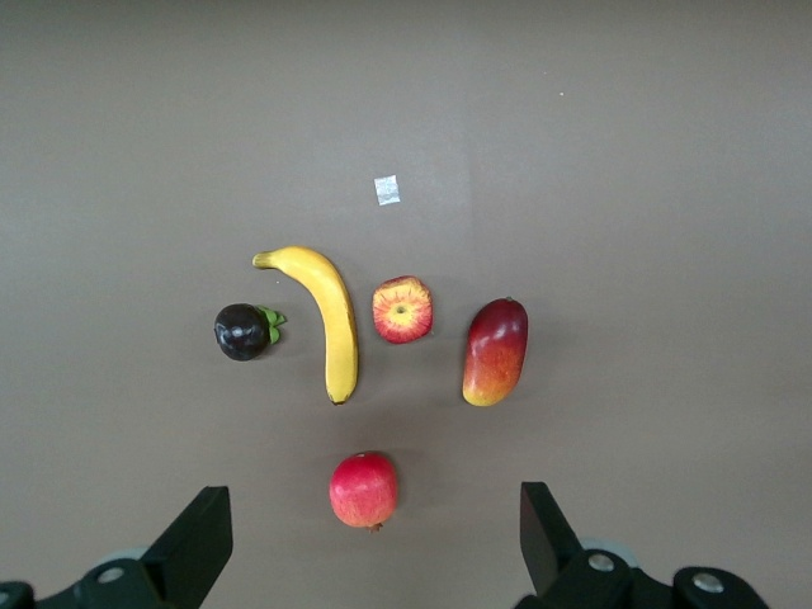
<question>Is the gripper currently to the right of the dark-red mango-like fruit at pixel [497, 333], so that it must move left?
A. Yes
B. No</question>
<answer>B. No</answer>
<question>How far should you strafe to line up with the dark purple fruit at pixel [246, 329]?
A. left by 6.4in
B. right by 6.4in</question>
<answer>A. left by 6.4in</answer>
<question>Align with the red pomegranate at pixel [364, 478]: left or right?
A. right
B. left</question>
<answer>B. left</answer>
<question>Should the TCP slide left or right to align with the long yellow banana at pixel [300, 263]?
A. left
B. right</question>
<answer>A. left</answer>
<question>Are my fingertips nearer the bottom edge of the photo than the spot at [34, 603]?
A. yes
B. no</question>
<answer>B. no</answer>
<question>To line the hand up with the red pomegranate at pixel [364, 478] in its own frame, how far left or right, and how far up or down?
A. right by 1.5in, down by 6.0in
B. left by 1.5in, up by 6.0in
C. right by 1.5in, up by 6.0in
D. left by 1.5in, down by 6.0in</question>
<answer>D. left by 1.5in, down by 6.0in</answer>
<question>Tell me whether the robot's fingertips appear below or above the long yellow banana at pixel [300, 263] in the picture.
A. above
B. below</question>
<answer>B. below</answer>
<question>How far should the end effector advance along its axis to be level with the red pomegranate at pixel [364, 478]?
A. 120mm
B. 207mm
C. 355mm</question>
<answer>C. 355mm</answer>
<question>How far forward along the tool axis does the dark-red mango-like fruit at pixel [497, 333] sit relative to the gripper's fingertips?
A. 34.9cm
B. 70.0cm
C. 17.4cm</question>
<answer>A. 34.9cm</answer>
